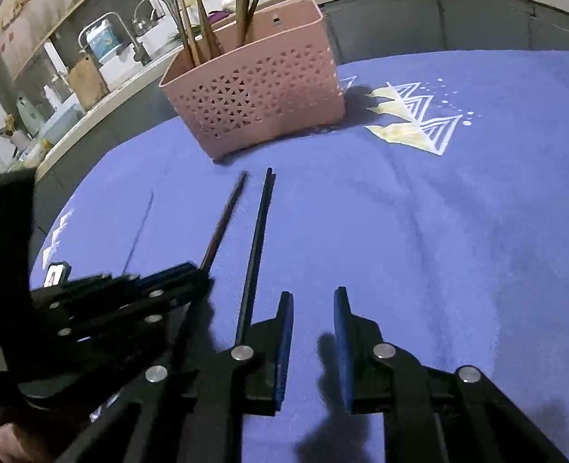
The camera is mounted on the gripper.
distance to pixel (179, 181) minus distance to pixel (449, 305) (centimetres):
17.8
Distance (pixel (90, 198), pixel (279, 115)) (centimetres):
40.0
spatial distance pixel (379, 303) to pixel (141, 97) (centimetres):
86.9
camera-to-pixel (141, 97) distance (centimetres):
70.4
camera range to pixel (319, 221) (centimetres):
19.1
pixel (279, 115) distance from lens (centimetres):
24.9
